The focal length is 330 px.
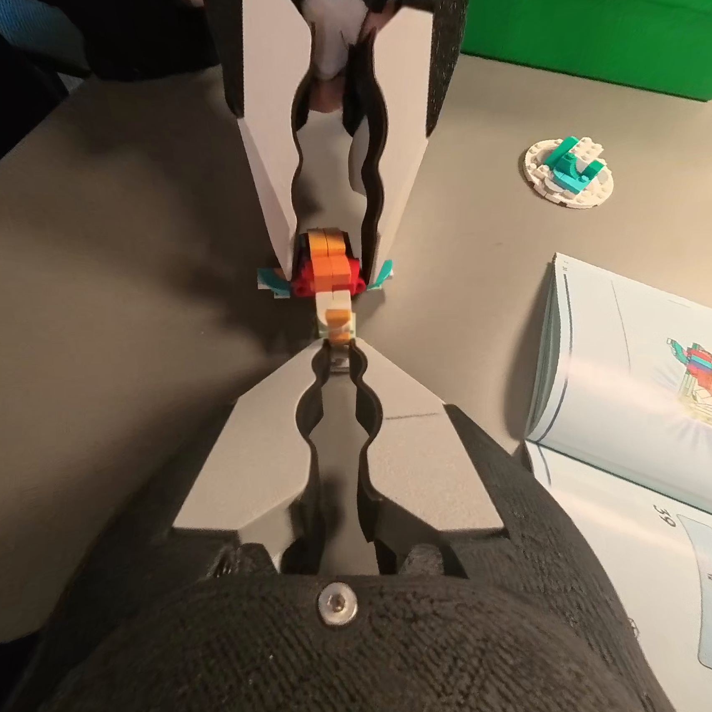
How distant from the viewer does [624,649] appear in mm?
48

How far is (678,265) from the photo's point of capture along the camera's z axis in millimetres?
231

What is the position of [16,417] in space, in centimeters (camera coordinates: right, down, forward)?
(-14.6, 2.7, 13.6)

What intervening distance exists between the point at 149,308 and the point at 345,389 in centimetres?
10.8

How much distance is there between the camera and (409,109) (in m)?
0.143

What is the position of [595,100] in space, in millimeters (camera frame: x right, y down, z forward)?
(199, -213, 301)

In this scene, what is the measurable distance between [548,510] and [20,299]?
23.0 centimetres

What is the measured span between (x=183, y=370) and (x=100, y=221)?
0.106 m

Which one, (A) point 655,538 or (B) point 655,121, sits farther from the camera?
(B) point 655,121

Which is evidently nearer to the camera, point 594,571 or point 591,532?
point 594,571

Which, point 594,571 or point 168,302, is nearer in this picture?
point 594,571

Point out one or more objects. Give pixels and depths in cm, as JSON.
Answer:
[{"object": "green box", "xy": [611, 28], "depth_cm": 28.1}]

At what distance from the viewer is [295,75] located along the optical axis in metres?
0.131

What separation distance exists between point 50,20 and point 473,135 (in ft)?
1.701

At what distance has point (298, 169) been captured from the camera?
0.146 m

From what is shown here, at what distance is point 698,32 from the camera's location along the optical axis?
277mm

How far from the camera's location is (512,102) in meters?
0.285

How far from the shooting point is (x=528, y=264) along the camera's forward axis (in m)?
0.214
